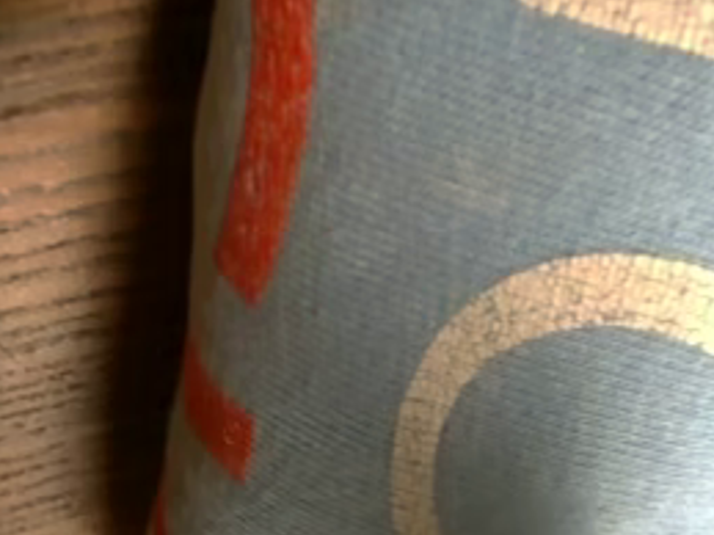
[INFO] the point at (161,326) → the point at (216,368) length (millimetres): 24
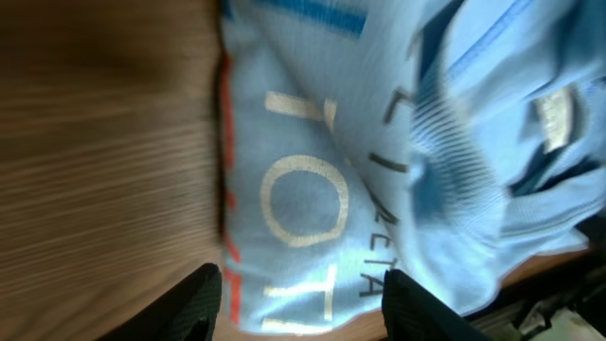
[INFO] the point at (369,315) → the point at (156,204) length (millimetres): 223
